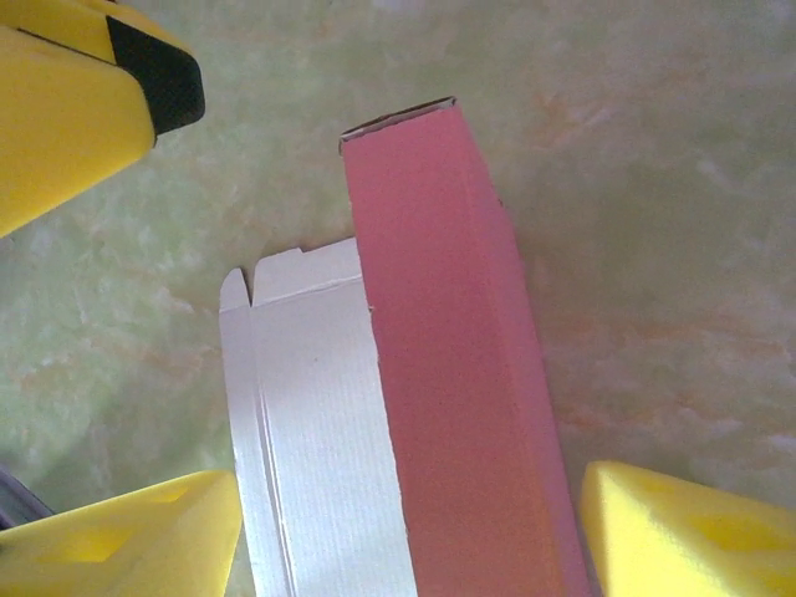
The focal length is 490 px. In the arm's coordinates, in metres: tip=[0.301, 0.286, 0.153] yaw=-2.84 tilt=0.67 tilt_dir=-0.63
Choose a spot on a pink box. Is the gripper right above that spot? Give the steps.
Pink box: pixel (485, 494)
Going straight down, the gripper lands at: (421, 481)
Error right in the picture ≈ 0.012 m
Error up in the picture ≈ -0.001 m
Picture right, in the arm's axes = (cos(yaw), sin(yaw)) = (cos(-2.84), sin(-2.84)) = (-0.955, -0.297)
Picture up, in the arm's axes = (-sin(yaw), cos(yaw)) = (0.297, -0.955)
Move = error right × picture right + error up × picture up = 0.012 × (-0.955, -0.297) + (-0.001) × (0.297, -0.955) = (-0.012, -0.003) m
Target = tip + move = (0.301, 0.286) + (-0.012, -0.003) = (0.289, 0.283) m
Length of the move = √((-0.012)² + (-0.003)²) = 0.012 m
Lined up (within 0.02 m)? 0.012 < 0.02, so yes
